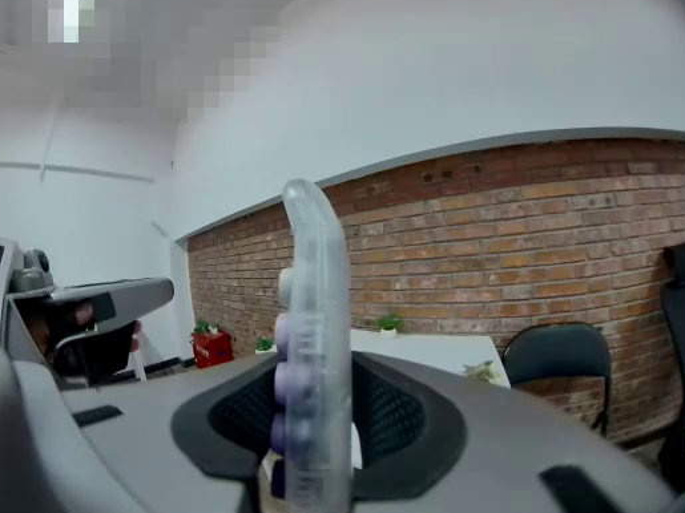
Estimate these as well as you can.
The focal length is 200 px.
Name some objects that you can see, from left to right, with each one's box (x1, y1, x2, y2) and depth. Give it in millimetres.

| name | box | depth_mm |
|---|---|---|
| red box | [192, 332, 234, 369] | 1368 |
| small green potted plant | [255, 336, 275, 354] | 635 |
| small green potted plant | [378, 314, 402, 339] | 735 |

